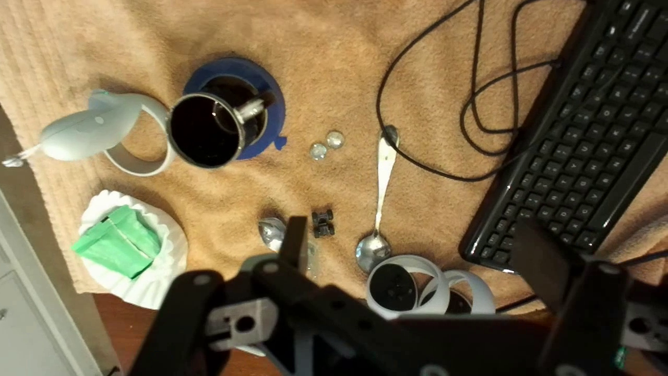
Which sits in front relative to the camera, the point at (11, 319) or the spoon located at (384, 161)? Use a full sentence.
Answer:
Between the point at (11, 319) and the spoon located at (384, 161), the lens is nearest to the spoon located at (384, 161).
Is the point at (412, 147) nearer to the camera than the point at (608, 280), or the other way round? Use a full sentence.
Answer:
Measured from the camera, the closer of the point at (608, 280) and the point at (412, 147) is the point at (608, 280).
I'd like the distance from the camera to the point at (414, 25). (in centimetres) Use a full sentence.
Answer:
Relative to the camera, the point at (414, 25) sits at a depth of 36.9 cm.
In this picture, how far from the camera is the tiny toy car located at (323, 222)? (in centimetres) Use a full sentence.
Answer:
The camera sees the tiny toy car located at (323, 222) at a depth of 46.4 cm.
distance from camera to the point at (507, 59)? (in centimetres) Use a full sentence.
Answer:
The estimated depth of the point at (507, 59) from the camera is 37.1 cm.
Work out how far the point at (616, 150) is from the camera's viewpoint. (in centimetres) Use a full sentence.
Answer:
Relative to the camera, the point at (616, 150) sits at a depth of 37.7 cm.
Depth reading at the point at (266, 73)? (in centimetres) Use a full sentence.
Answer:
The camera is separated from the point at (266, 73) by 40.2 cm.
